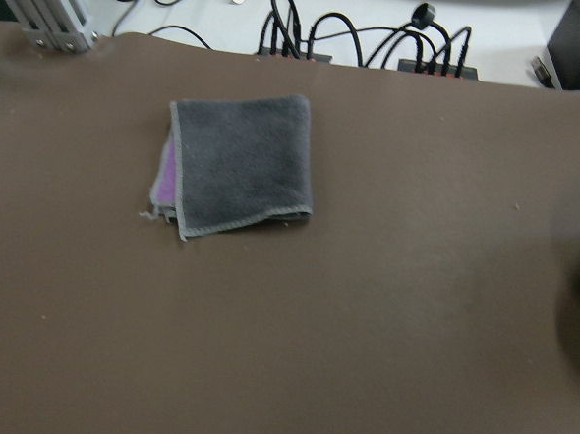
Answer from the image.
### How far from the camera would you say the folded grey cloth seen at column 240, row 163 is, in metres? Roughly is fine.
~0.38 m

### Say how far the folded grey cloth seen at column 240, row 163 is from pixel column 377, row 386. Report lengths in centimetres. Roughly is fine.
~20 cm

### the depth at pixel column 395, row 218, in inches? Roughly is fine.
~14 in

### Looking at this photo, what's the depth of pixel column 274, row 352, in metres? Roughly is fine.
~0.31 m

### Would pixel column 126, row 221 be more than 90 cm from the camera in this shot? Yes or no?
No

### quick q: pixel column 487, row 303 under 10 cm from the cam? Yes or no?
No

